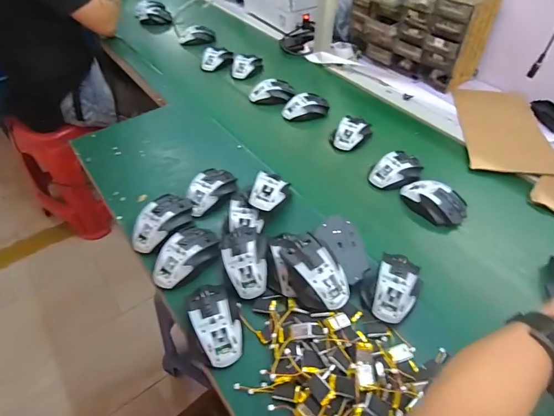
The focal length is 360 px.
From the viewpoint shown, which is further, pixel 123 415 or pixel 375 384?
pixel 123 415

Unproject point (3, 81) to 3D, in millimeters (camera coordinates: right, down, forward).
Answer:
(-1110, -513, 1462)

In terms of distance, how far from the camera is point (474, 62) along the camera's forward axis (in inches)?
39.06

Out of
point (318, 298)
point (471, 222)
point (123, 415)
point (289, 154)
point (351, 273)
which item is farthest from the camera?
point (123, 415)

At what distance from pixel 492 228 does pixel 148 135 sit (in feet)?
2.440

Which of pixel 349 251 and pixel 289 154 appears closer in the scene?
pixel 349 251

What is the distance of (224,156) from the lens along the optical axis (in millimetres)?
783

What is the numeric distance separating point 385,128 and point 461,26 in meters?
0.298

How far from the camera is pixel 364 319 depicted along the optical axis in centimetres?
51.1

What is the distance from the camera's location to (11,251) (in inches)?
62.87

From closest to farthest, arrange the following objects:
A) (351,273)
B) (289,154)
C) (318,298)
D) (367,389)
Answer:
(367,389), (318,298), (351,273), (289,154)

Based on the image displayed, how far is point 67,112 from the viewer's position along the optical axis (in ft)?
4.206

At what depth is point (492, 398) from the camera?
1.005 feet

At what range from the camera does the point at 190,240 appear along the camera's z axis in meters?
0.576

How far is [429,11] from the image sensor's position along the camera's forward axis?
879 millimetres

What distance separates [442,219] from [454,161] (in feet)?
0.609

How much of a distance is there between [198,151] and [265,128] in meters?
0.169

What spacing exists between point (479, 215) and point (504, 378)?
0.412 metres

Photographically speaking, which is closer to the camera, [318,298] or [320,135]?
[318,298]

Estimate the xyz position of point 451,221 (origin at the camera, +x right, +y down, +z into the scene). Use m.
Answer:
(0.308, 0.023, 0.636)

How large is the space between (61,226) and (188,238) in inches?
57.38

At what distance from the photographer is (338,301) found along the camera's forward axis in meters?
0.500

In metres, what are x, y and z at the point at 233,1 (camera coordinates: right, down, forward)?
(-0.177, -0.840, 1.466)
